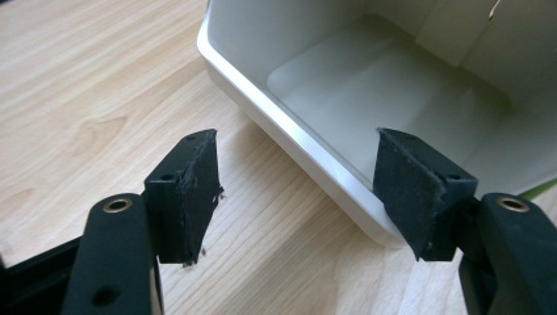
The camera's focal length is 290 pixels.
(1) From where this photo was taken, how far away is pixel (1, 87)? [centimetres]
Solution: 20.5 centimetres
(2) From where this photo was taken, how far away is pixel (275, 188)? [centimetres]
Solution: 16.6 centimetres
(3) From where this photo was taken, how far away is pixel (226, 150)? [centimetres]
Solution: 17.9 centimetres
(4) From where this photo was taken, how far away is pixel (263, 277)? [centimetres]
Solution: 14.4 centimetres
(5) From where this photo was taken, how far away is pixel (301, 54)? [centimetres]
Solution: 20.9 centimetres
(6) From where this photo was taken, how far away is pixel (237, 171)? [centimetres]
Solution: 17.2 centimetres
